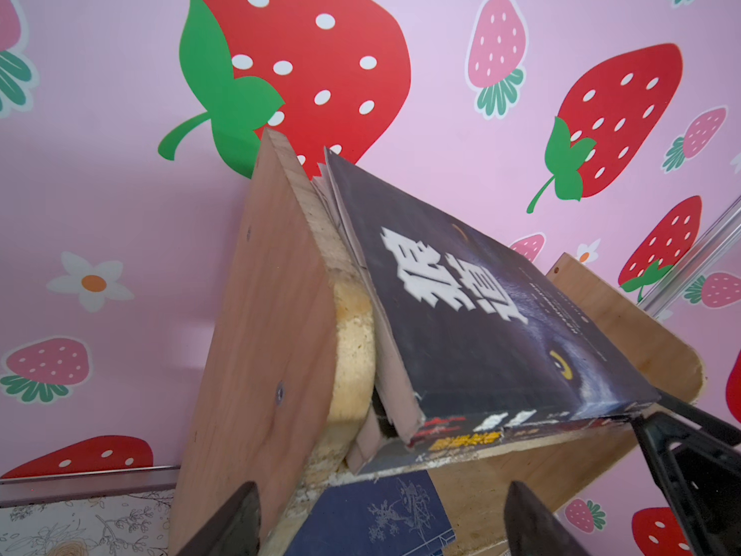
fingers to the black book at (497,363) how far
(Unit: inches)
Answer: about 2.5 in
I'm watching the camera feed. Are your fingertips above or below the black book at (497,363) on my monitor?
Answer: below
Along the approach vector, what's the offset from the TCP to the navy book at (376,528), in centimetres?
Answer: about 10.9 cm
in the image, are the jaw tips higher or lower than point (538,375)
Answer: lower
